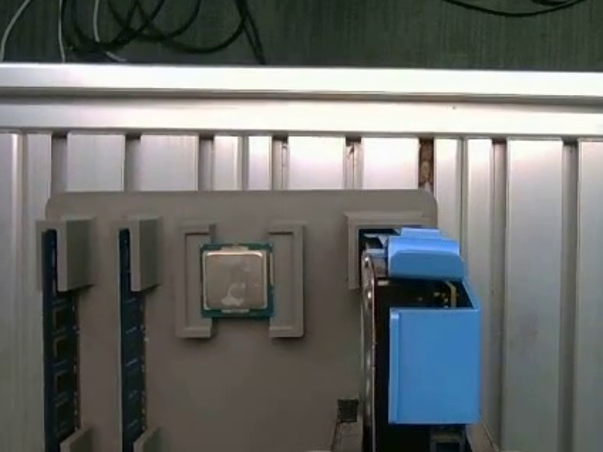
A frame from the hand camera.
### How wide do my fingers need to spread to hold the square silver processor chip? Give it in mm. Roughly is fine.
33

